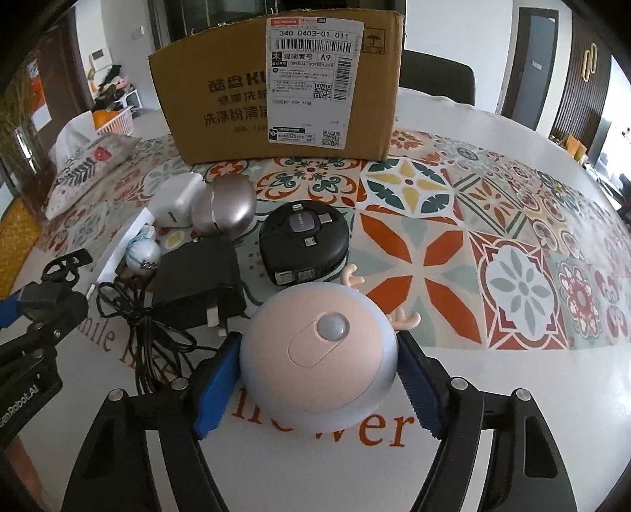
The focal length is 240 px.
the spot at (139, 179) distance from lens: 24.2 cm
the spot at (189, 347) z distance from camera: 11.3 cm
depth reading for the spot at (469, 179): 20.7 cm
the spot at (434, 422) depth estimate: 6.2 cm
